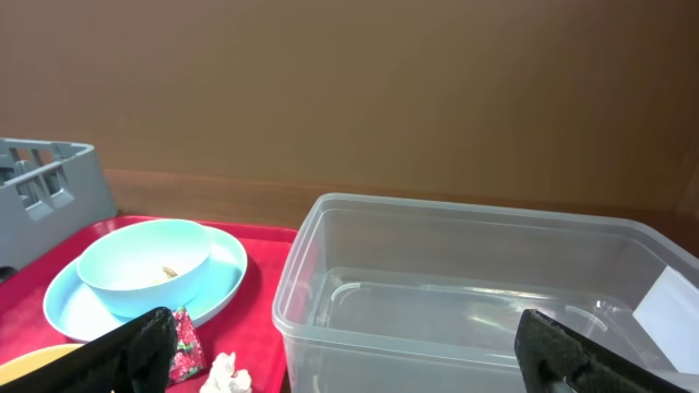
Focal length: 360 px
Question: Starting at the middle of the photo, does the path to the plate @ [76, 312] head towards or away from the right border?
Answer: Away from.

Question: Should the camera swing left or right to carry the plate @ [76, 312] away from the centre of the view?
Answer: Right.

